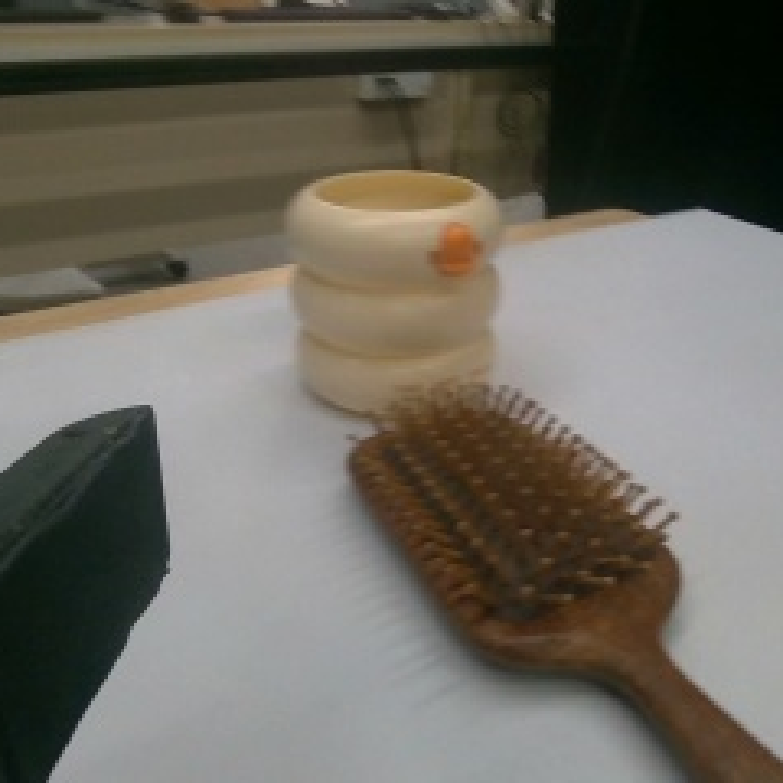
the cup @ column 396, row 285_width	9.5 cm.
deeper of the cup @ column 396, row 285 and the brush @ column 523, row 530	The cup.
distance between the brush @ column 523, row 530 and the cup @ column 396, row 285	12.4 cm.
